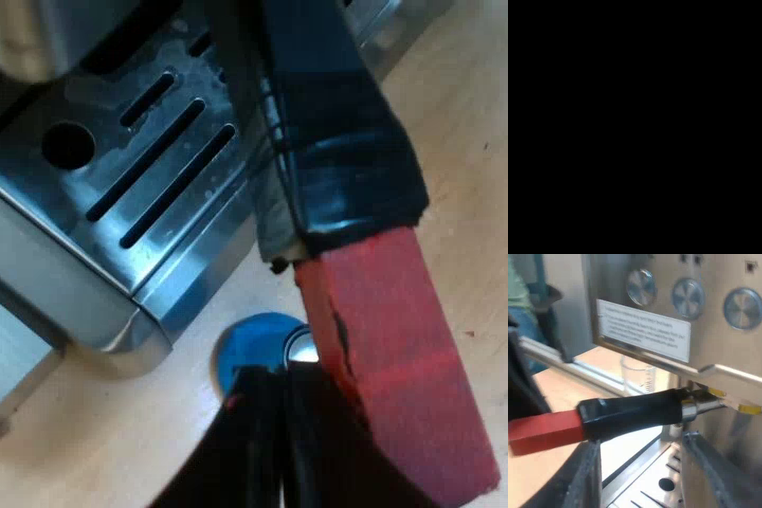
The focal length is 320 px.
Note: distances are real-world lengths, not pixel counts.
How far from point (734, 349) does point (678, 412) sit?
9.1cm

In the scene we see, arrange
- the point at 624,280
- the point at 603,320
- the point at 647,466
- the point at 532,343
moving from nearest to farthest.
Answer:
the point at 624,280 < the point at 603,320 < the point at 647,466 < the point at 532,343

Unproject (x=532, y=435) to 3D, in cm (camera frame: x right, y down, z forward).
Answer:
(-6.6, 3.5, 20.8)

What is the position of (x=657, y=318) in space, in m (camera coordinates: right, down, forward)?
(0.013, -0.037, 0.194)

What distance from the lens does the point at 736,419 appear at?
1.041ft

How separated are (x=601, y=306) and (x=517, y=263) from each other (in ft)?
4.39

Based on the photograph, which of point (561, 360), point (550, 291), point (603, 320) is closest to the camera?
point (603, 320)

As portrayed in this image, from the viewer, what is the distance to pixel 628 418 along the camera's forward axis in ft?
0.77

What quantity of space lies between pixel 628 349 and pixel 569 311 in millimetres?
1464

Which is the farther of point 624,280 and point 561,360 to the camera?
point 561,360

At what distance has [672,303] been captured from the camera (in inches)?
7.18

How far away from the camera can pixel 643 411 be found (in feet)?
0.79

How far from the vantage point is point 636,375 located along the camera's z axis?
1.445ft

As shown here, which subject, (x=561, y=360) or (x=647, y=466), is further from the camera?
(x=561, y=360)

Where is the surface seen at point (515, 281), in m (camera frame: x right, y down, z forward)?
(-0.455, -0.381, 1.253)

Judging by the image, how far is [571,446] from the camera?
1.545 ft

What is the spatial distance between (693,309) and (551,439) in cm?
12.2

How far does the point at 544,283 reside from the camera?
4.487ft

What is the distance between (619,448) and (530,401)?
190 mm

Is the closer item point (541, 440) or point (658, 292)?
point (658, 292)

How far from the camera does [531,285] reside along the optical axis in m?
1.38

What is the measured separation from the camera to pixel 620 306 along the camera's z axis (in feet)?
0.68

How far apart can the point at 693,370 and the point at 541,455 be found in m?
0.33
